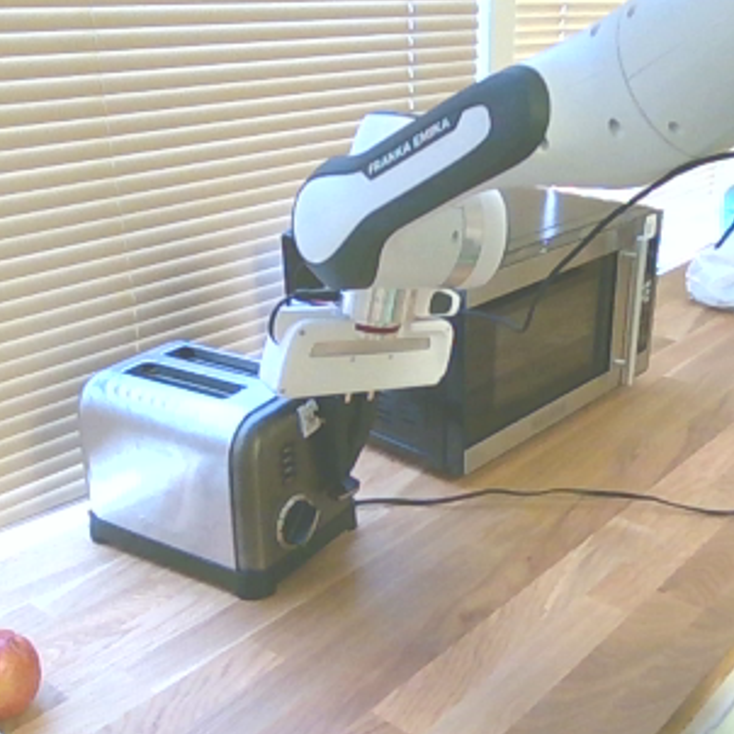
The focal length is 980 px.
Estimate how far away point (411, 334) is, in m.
0.940
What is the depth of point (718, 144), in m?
0.586
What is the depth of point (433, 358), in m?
0.972
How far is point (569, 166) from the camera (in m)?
0.618
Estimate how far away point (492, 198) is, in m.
0.791
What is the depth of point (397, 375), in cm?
95.2
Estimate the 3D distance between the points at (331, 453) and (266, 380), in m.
0.125
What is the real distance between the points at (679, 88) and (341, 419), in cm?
48.0
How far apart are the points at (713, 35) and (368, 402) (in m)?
0.505
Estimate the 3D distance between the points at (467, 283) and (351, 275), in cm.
11.6
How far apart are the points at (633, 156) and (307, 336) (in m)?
0.359
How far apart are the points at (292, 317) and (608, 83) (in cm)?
37.3
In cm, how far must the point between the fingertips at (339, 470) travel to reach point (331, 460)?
1.4
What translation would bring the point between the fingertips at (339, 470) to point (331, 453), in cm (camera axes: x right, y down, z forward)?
-0.6, -1.7, -1.3
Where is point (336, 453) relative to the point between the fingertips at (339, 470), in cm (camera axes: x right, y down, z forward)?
0.0, -1.7, -2.1
